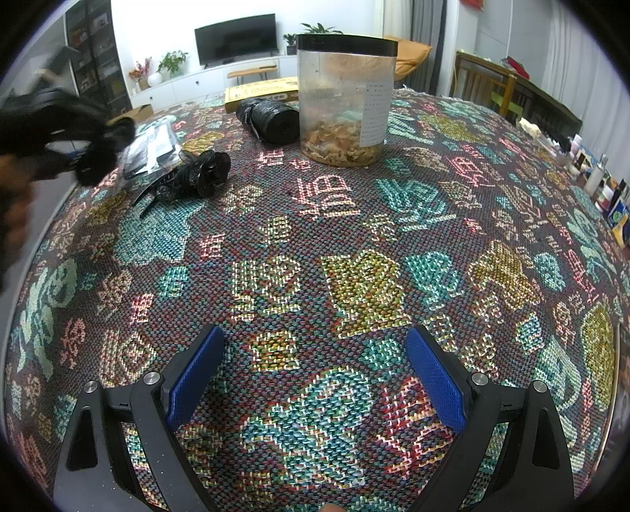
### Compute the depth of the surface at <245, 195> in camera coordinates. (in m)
0.178 meters

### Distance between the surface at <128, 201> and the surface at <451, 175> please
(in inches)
12.6 inches

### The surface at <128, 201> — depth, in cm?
18.9 centimeters

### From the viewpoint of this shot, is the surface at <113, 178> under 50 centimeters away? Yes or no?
yes

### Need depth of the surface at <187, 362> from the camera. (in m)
0.076 meters

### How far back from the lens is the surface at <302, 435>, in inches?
3.3 inches

